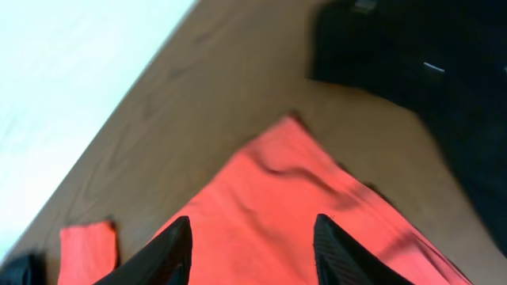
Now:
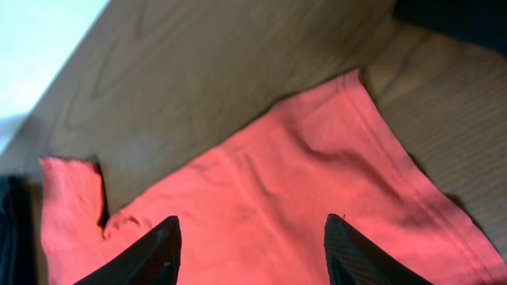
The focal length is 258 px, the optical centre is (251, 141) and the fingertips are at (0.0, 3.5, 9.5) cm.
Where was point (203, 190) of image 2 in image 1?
[199, 222]
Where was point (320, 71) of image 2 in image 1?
[269, 118]
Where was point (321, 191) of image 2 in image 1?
[283, 199]
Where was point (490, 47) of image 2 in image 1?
[370, 89]
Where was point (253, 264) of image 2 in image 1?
[243, 273]
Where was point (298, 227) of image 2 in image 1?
[270, 231]
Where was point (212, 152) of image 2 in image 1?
[204, 190]
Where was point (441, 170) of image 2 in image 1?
[357, 168]
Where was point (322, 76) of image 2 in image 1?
[271, 120]
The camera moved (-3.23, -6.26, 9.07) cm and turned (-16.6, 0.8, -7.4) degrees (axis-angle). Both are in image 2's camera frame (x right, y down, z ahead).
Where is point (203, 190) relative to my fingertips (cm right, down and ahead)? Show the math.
Match in image 1: (199, 222)
Lens distortion: small
With the camera's turn undone = (199, 222) rotated by (16.6, -0.8, 7.4) degrees = (193, 138)
Parallax in y = 138 − 190 = -52 px
Pixels from centre = 138 − 141 = -3 px
Depth = (focal length × move down − pixels from centre × move ahead) ÷ parallax = (258 × (-6.26) − (-3) × 9.07) ÷ (-52) = (-1615.08 − (-27.21)) ÷ (-52) = -1587.87 ÷ (-52) = 30.5 cm
Right of the camera = (x − centre x) × depth ÷ focal length = (203 − 251) × 30.5 ÷ 258 = -5.7 cm
Down from the camera = (y − centre y) × depth ÷ focal length = (190 − 141) × 30.5 ÷ 258 = 5.8 cm
From the fingertips = (right, down, depth) − fingertips = (-5.7, 5.8, 30.5) − (0.0, 3.5, 9.5) = (-5.7, 2.3, 21.0) cm
Between the fingers? no
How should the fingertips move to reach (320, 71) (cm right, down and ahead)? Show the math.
Match in image 1: (269, 118)
Lens distortion: small
With the camera's turn undone = (269, 118) rotated by (16.6, -0.8, 7.4) degrees = (275, 41)
Parallax in x = 275 − 320 = -45 px
Pixels from centre = 275 − 251 = 24 px
Depth = (focal length × move right − pixels from centre × move ahead) ÷ parallax = (258 × (-3.23) − 24 × 9.07) ÷ (-45) = (-833.34 − 217.68) ÷ (-45) = -1051.02 ÷ (-45) = 23.4 cm
Right of the camera = (x − centre x) × depth ÷ focal length = (320 − 251) × 23.4 ÷ 258 = 6.3 cm
Down from the camera = (y − centre y) × depth ÷ focal length = (71 − 141) × 23.4 ÷ 258 = -6.3 cm
From the fingertips = (right, down, depth) − fingertips = (6.3, -6.3, 23.4) − (0.0, 3.5, 9.5) = (6.3, -9.8, 13.9) cm
Between the fingers? no
